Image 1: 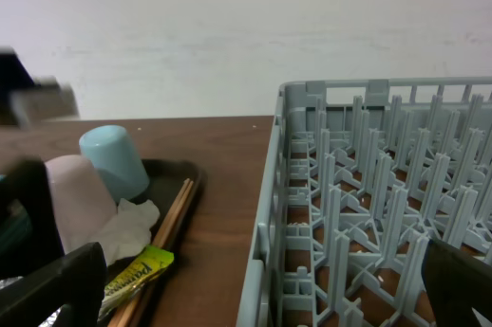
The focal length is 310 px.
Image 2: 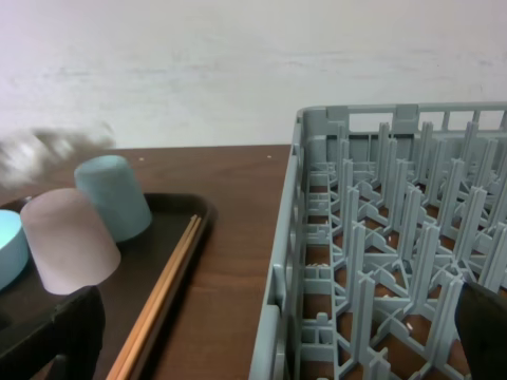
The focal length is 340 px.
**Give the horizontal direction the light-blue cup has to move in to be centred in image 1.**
Right.

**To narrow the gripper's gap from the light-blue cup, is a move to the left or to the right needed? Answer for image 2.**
Left.

